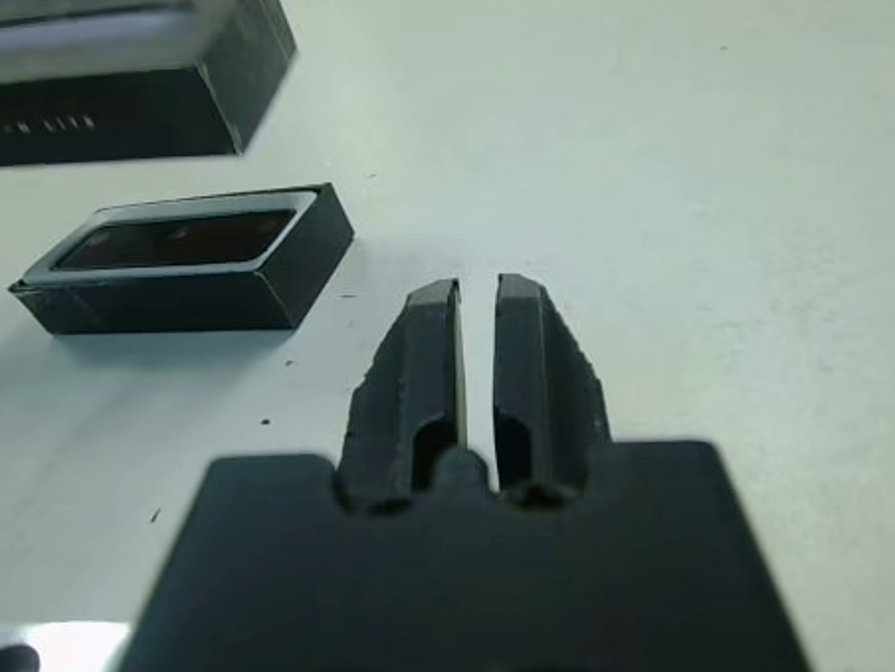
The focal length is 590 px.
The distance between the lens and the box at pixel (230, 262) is 17cm.
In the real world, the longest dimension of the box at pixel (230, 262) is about 11cm.
